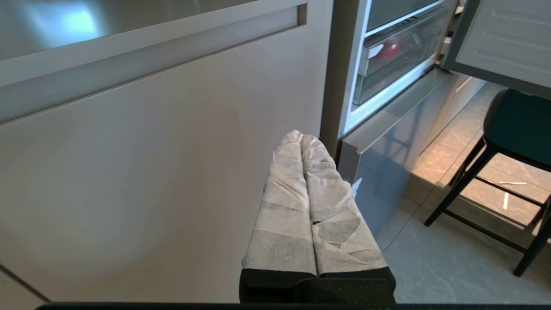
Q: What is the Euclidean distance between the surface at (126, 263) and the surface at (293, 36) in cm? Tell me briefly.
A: It's about 43.2 centimeters.
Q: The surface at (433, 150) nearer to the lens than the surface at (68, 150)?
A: No
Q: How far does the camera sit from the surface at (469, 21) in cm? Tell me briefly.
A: About 82.1 centimeters.
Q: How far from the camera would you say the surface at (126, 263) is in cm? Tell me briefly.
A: 43.3 centimeters or so.
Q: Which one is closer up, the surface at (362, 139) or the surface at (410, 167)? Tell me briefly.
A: Going with the surface at (362, 139).
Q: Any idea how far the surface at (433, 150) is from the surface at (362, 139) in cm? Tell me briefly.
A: Estimated: 148.5 centimeters.
